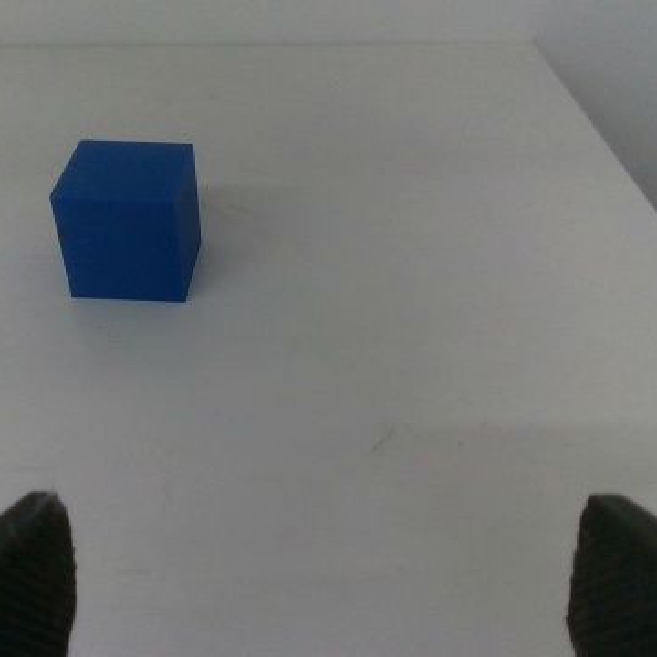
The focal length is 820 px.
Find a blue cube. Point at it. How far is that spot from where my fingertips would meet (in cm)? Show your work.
Where the fingertips would meet: at (321, 555), depth ≈ 11.9 cm
Blue cube: at (126, 188), depth ≈ 34.0 cm
Forward = object depth − fingertip depth = 34.0 − 11.9 = 22.1 cm
Right of the fingertips ≈ -6.7 cm
Down from the fingertips ≈ -9.1 cm
Distance = √(forward² + right² + down²) = √(22.1² + (-6.7)² + (-9.1)²) = 24.8 cm
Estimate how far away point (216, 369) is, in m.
0.333
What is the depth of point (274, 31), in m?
0.603
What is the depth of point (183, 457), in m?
0.297
